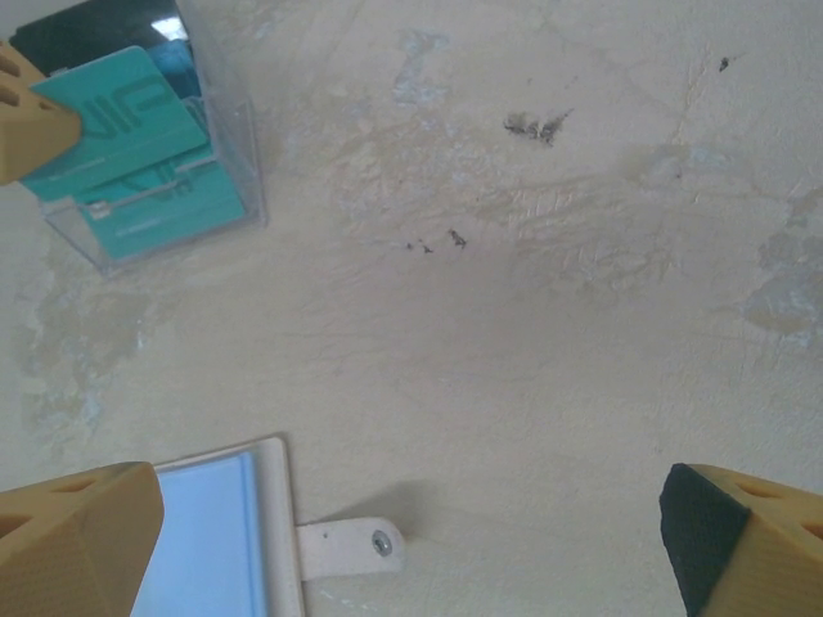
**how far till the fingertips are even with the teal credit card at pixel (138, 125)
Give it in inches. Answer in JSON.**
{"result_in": 6.8}

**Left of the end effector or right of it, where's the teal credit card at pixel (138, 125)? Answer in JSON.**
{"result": "left"}

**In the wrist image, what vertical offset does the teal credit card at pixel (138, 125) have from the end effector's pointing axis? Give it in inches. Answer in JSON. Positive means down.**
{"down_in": -1.7}

